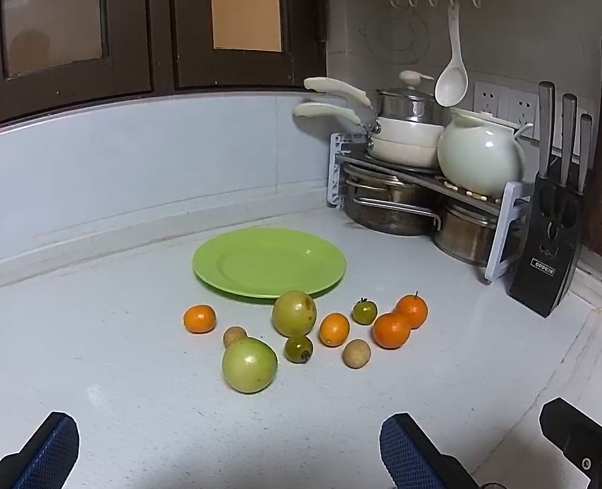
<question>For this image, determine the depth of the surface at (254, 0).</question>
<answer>~25.6 in</answer>
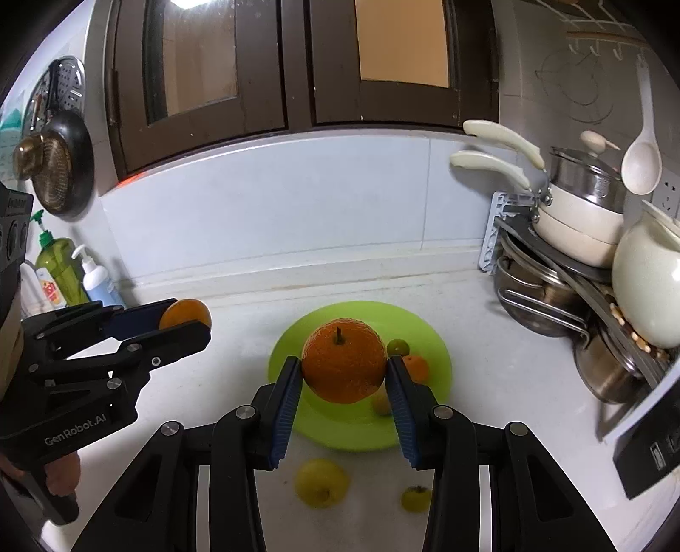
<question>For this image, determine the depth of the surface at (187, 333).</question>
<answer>~4.8 in</answer>
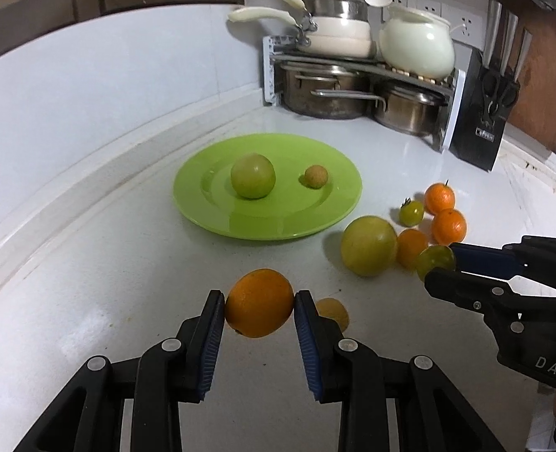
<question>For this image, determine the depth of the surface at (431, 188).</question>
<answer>~10.5 in</answer>
